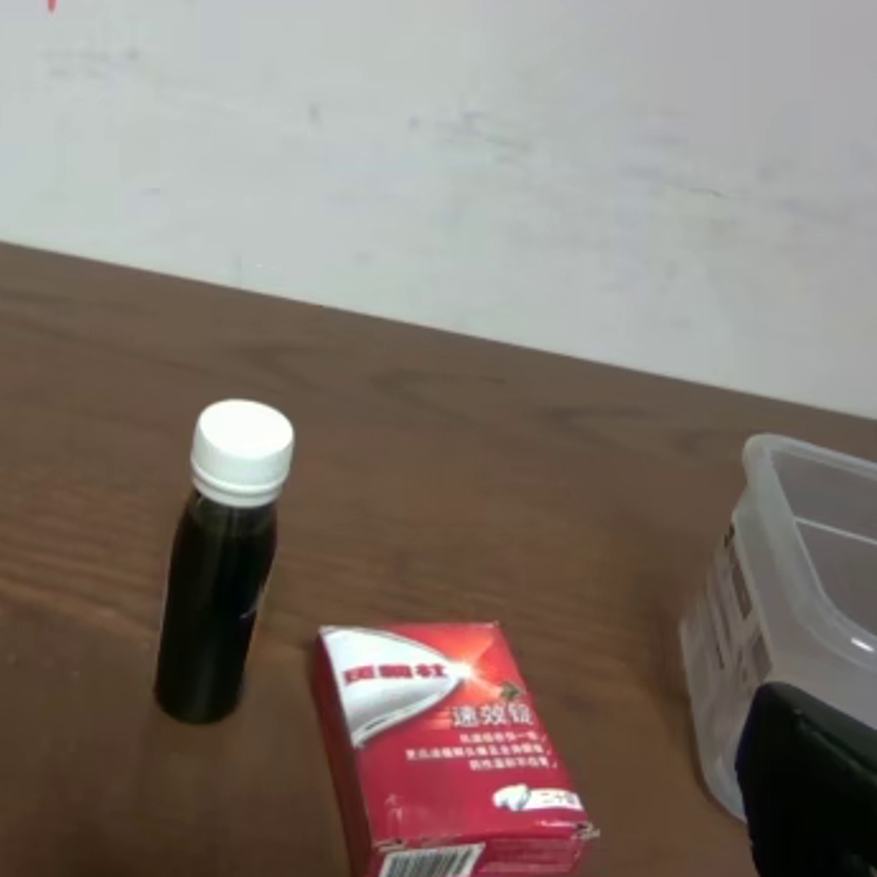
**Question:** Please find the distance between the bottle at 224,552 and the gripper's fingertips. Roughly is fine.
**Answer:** It measures 16 cm.

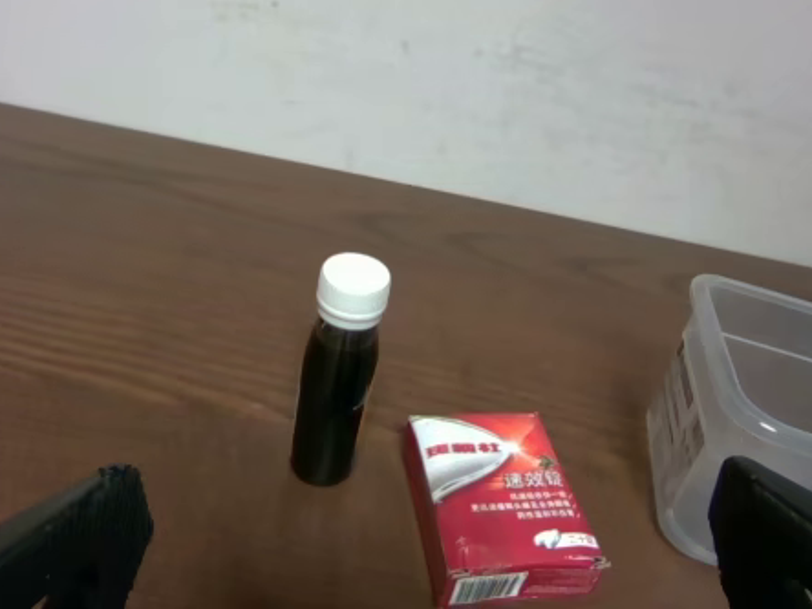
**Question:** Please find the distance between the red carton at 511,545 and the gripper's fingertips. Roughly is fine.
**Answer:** It measures 17 cm.

